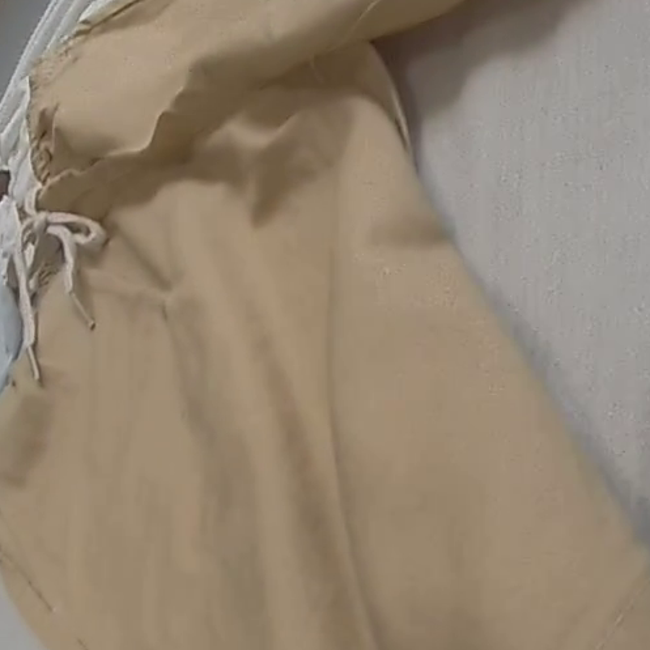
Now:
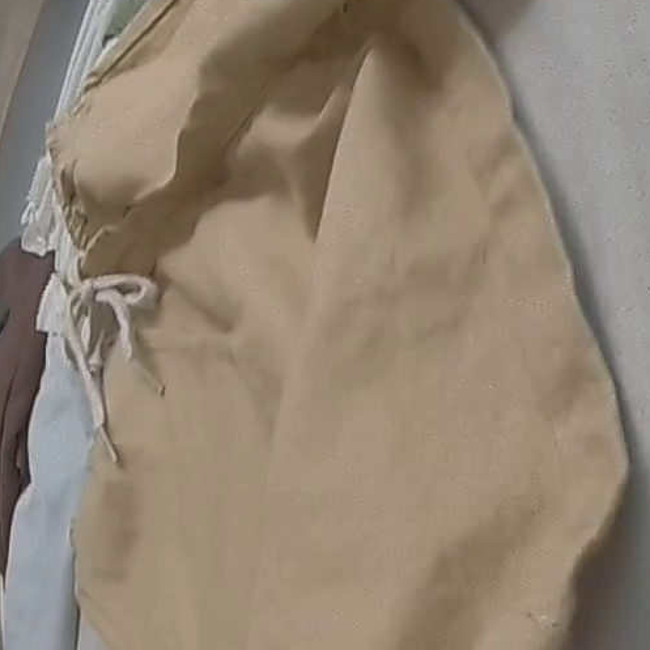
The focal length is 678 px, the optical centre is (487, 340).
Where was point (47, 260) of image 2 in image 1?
[1, 180]
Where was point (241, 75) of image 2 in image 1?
[223, 83]
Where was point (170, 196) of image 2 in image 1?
[137, 161]
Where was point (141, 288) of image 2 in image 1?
[91, 231]
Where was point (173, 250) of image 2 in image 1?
[129, 206]
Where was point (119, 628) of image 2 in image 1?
[11, 529]
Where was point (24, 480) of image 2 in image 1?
out of view
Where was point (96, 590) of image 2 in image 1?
out of view
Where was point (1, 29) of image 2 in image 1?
out of view
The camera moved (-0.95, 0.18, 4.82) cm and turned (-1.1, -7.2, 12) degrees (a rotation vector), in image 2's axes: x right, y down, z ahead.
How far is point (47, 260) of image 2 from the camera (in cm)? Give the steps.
In image 1: (1, 180)
Lens distortion: too large to triangulate
Estimated depth: about 54.0 cm
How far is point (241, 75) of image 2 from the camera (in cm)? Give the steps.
In image 1: (223, 83)
Lens distortion: too large to triangulate
Estimated depth: about 19.6 cm
